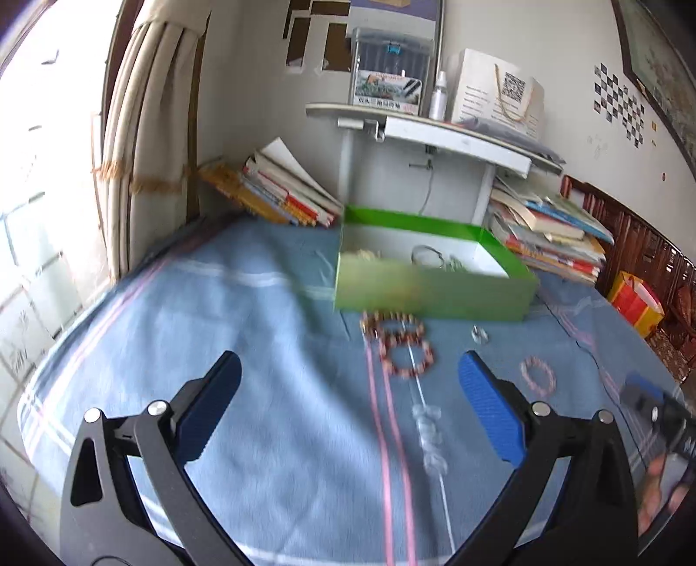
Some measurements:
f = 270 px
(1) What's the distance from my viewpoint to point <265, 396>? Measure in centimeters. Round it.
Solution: Close to 21 cm.
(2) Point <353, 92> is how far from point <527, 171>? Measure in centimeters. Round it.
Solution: Best guess: 33 cm.
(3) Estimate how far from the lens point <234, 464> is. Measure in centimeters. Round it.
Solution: 15 cm.
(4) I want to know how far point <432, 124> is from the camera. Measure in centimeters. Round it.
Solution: Estimated at 32 cm.
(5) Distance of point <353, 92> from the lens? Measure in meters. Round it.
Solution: I'd say 0.41 m.
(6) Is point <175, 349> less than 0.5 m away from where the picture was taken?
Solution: Yes.
